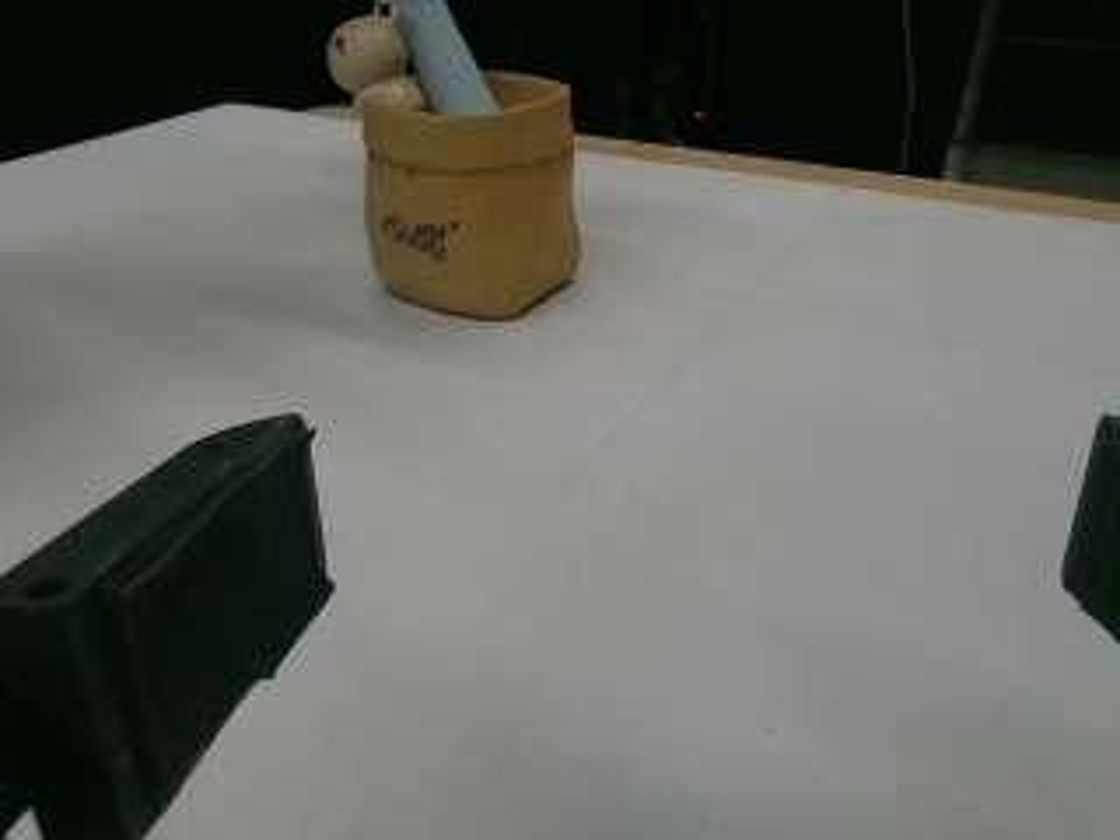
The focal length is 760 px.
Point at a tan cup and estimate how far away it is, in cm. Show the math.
Location: (474, 222)
Opposite edges: (364, 204), (570, 191)
Size in pixels = sqrt((570 - 364)^2 + (204 - 191)^2) = 206 px
True size: about 7.9 cm
Depth = focal length * true size / size in pixels = 760 * 7.9 / 206 = 29.1 cm
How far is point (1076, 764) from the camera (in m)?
0.142
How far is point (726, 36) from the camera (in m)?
1.756
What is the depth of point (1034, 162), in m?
1.513
